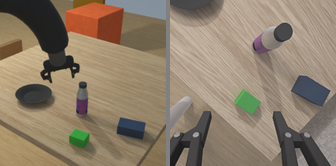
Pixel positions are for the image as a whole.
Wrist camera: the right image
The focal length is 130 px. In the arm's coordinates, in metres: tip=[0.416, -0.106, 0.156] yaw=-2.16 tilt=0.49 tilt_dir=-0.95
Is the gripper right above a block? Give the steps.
Block: at (247, 102)
Where the gripper would land: (227, 85)
Offset right in the image: about 0.049 m
Offset up in the image: about -0.041 m
Image right, in the arm's axes = (cos(yaw), sin(yaw)) = (cos(-2.16), sin(-2.16)) = (-0.556, -0.831)
Image up, in the arm's axes = (-sin(yaw), cos(yaw)) = (0.831, -0.556)
Move = offset right * image right + offset up * image up = 0.049 * (-0.556, -0.831) + (-0.041) * (0.831, -0.556) = (-0.061, -0.018) m
Target = tip + move = (0.416, -0.106) + (-0.061, -0.018) = (0.355, -0.124) m
Distance to move = sqrt((-0.061)^2 + (-0.018)^2) = 0.064 m
Lined up (within 0.02 m)? 0.064 >= 0.02, so no
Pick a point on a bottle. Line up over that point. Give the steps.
Bottle: at (272, 38)
Where the gripper would land: (227, 85)
Offset right in the image: about 0.077 m
Offset up in the image: about 0.103 m
Image right, in the arm's axes = (cos(yaw), sin(yaw)) = (cos(-2.16), sin(-2.16)) = (-0.556, -0.831)
Image up, in the arm's axes = (-sin(yaw), cos(yaw)) = (0.831, -0.556)
Move = offset right * image right + offset up * image up = 0.077 * (-0.556, -0.831) + 0.103 * (0.831, -0.556) = (0.043, -0.121) m
Target = tip + move = (0.416, -0.106) + (0.043, -0.121) = (0.459, -0.227) m
Distance to move = sqrt(0.043^2 + (-0.121)^2) = 0.128 m
Lined up to begin with (within 0.02 m)? 0.128 >= 0.02, so no
